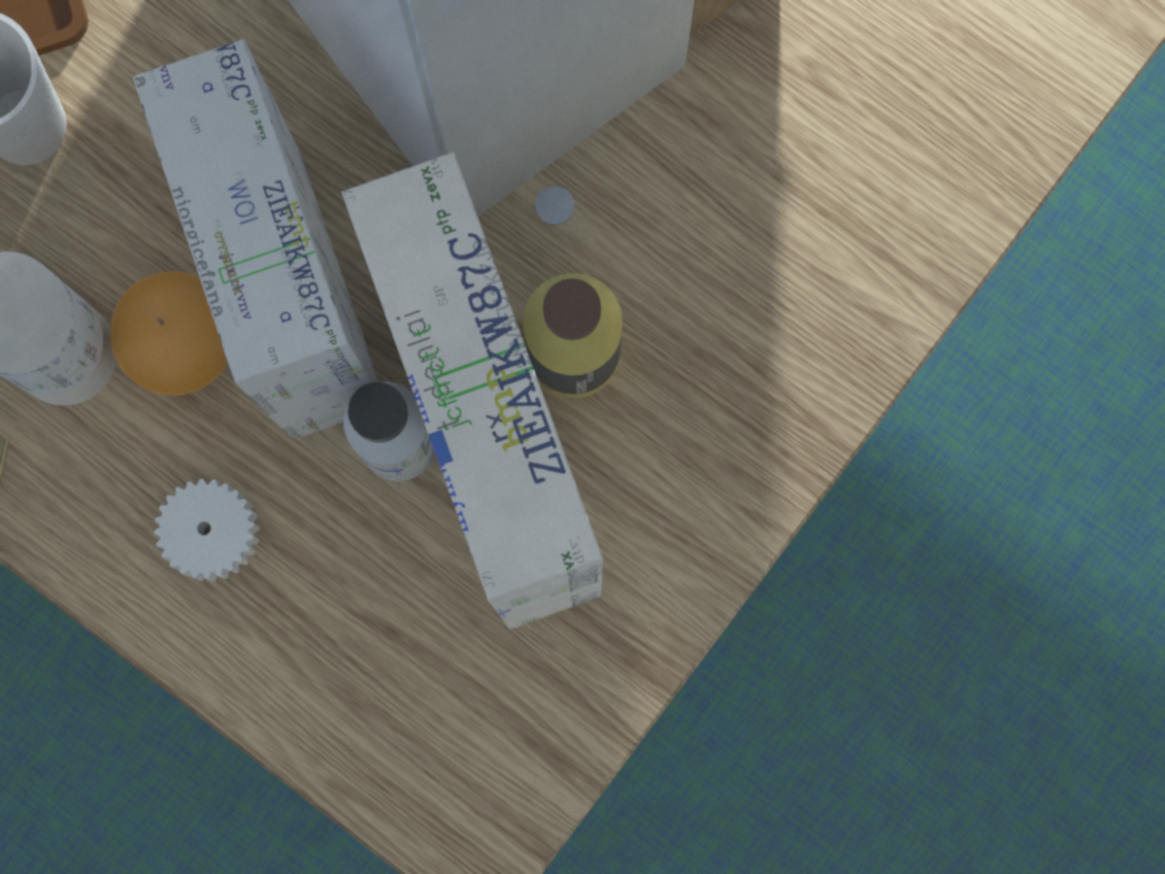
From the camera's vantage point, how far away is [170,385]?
126.8 centimetres

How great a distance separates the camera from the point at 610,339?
1.211 meters

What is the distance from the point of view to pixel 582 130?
1.310 metres

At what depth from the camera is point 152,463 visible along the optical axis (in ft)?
4.294

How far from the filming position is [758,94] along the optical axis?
1.335m

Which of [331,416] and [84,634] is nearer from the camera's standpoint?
[331,416]

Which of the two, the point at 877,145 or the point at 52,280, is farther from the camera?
the point at 877,145

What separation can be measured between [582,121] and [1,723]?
90.0 centimetres

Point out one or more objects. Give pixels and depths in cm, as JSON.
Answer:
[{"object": "box", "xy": [477, 390], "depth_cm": 103.7}]

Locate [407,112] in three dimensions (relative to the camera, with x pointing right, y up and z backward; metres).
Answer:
(-0.089, 0.165, -1.168)

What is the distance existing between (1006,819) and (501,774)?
753mm

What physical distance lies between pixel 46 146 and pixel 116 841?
789 millimetres

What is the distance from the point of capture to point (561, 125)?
4.162ft

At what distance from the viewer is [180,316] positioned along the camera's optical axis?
125.6 cm

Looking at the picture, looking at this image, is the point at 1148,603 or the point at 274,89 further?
the point at 1148,603

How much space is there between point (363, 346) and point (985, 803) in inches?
33.94

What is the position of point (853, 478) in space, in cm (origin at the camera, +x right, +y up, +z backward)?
(23.0, -3.5, -194.9)

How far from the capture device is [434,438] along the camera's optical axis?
1.034 m
